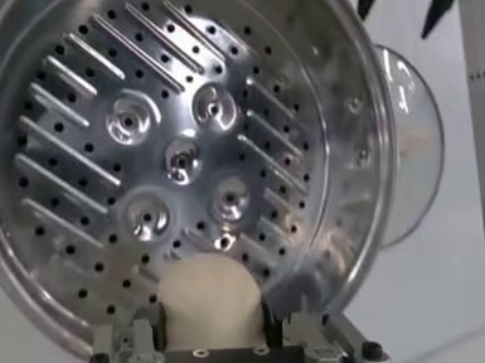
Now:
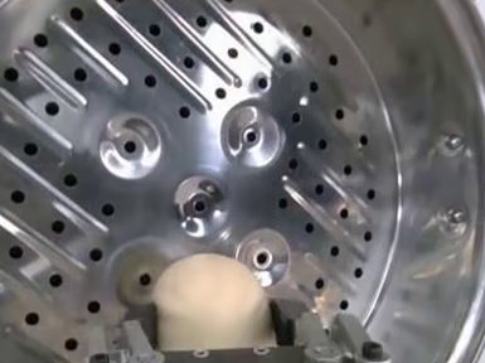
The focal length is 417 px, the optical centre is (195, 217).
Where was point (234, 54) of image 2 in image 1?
[197, 50]
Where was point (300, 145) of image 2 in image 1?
[250, 113]
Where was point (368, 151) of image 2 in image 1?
[300, 115]
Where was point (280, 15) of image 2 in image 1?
[227, 20]
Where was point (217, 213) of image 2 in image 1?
[195, 166]
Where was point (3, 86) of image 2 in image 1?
[37, 83]
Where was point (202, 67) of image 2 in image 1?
[174, 61]
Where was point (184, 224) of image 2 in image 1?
[171, 176]
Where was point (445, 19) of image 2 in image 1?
[336, 17]
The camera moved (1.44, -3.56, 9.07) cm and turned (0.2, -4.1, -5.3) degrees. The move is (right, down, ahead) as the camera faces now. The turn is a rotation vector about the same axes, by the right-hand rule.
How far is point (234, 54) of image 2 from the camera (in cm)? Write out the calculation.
In image 1: (197, 50)
Lens distortion: small
With the camera's turn undone = (197, 50) rotated by (-0.2, 4.1, 5.3) degrees = (242, 53)
Shift in x = 242 − 234 = 8 px, too small to triangulate
Depth ≈ 23.9 cm
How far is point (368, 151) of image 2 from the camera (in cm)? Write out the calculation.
In image 1: (300, 115)
Lens distortion: small
With the camera's turn undone = (300, 115) rotated by (-0.2, 4.1, 5.3) degrees = (341, 126)
Shift in x = 341 − 368 = -27 px
Pixels from centre = 341 − 195 = 146 px
Depth = (focal length × move right − pixels from centre × move ahead) ÷ shift = (417 × 1.44 − 146 × 9.07) ÷ (-27) = (600.48 − 1324.22) ÷ (-27) = -723.74 ÷ (-27) = 26.8 cm
